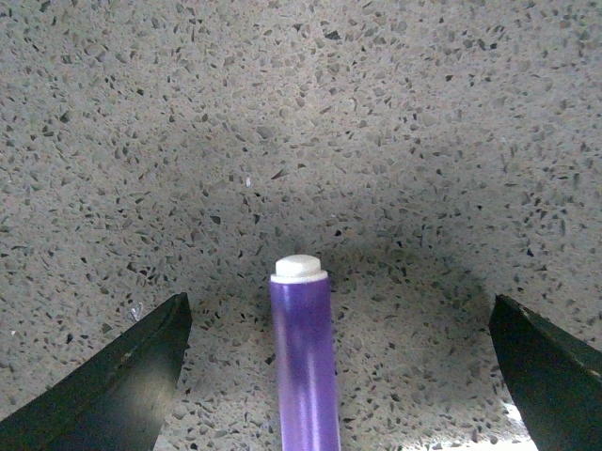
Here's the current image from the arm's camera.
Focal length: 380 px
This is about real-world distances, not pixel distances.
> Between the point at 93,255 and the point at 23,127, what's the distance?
Roughly 0.04 meters.
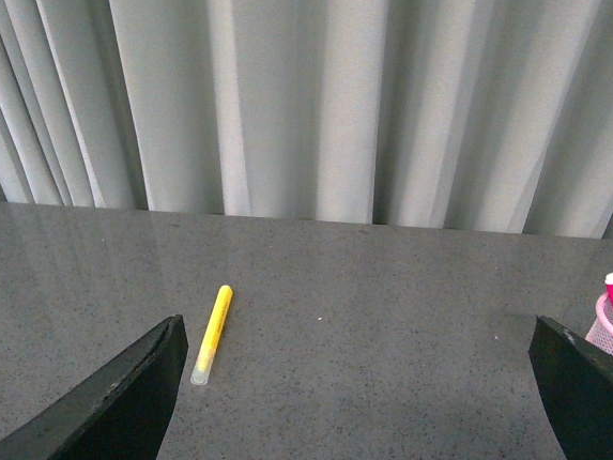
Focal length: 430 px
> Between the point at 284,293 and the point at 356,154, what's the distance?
Roughly 0.23 meters.
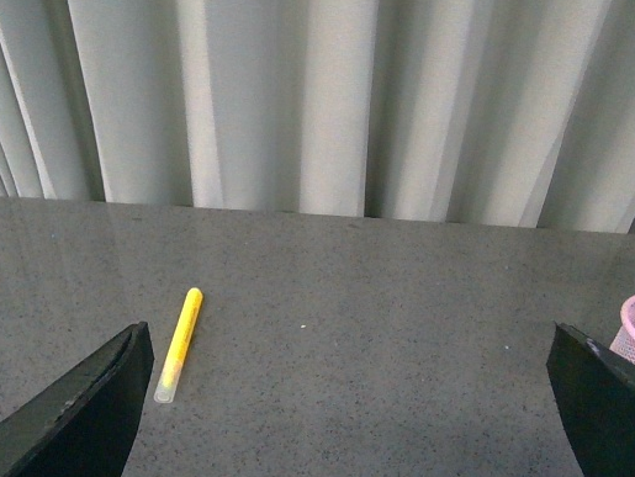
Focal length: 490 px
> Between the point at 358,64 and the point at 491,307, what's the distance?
Roughly 0.31 meters.
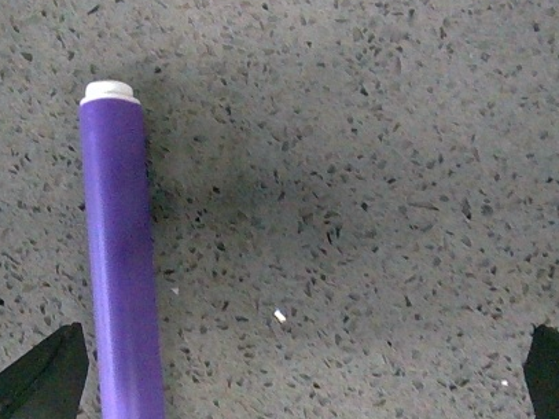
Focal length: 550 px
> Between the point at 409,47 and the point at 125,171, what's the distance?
Roughly 0.08 meters.
